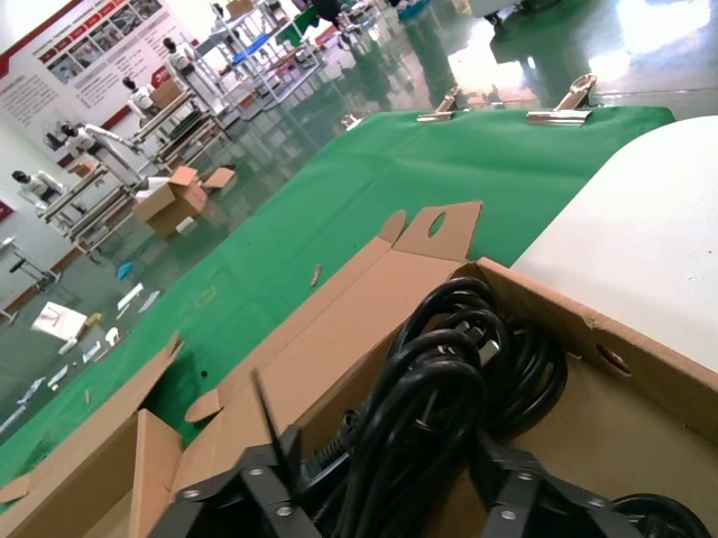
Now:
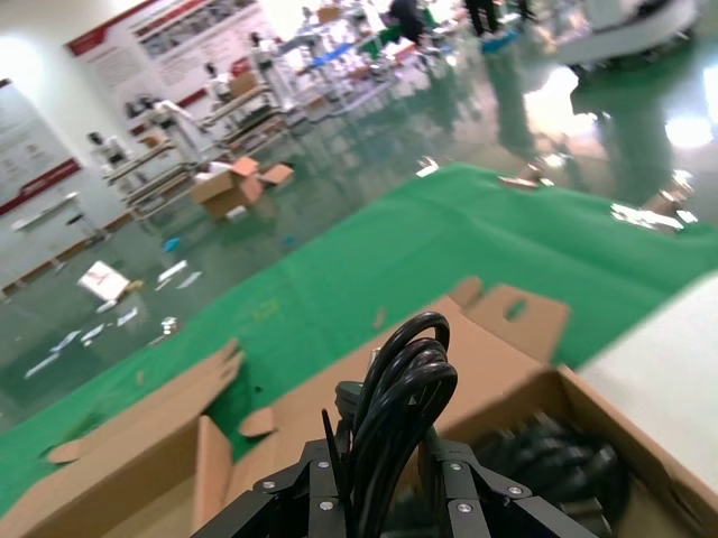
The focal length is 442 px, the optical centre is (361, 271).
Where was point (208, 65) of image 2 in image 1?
[126, 80]
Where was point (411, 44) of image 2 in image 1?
[330, 24]
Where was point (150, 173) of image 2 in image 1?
[88, 202]
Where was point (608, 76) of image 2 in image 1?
[523, 21]
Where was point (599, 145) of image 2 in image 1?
[526, 88]
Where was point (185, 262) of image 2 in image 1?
[141, 285]
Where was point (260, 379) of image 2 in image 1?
[205, 364]
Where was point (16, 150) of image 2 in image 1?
out of view
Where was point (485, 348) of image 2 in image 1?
[412, 268]
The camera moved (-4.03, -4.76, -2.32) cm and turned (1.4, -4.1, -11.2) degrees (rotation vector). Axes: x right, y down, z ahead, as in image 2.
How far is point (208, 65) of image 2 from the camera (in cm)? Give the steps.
In image 1: (126, 80)
Lens distortion: small
With the camera's turn undone = (126, 80) rotated by (-1.4, 4.1, 11.2) degrees = (205, 61)
Disparity in y = 61 - 65 = -4 px, too small to triangulate
Depth: about 650.5 cm
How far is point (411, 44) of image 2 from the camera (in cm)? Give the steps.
In image 1: (330, 24)
Lens distortion: small
With the camera's turn undone = (330, 24) rotated by (-1.4, 4.1, 11.2) degrees = (409, 39)
Disparity in y = 39 - 44 = -5 px, too small to triangulate
Depth: about 659.7 cm
